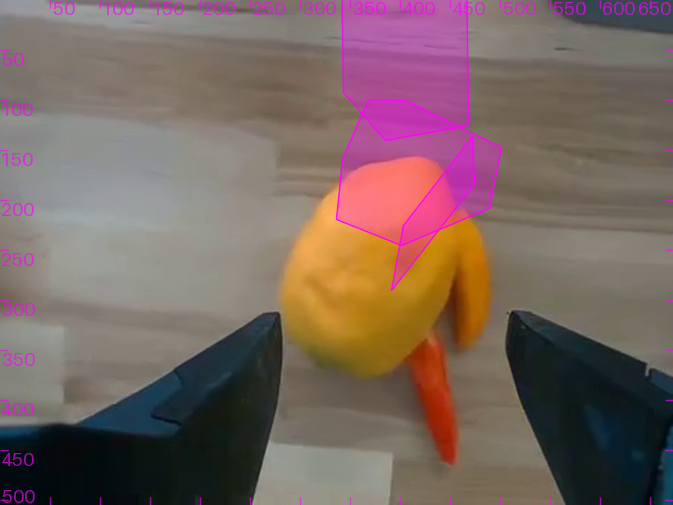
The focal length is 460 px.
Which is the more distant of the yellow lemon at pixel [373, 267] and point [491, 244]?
Point [491, 244].

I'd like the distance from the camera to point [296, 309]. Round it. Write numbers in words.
Fourteen centimetres.

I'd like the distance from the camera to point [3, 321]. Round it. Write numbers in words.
Twenty centimetres.

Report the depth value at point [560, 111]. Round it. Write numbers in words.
Seventeen centimetres.

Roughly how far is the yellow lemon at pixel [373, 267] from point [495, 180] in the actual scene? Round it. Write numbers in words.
Eight centimetres.

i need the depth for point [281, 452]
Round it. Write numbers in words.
Twenty centimetres.

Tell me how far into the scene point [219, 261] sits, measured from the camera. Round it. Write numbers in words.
Nineteen centimetres.

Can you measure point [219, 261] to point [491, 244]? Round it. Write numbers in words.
Eleven centimetres.

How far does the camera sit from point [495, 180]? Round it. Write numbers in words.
Eighteen centimetres.

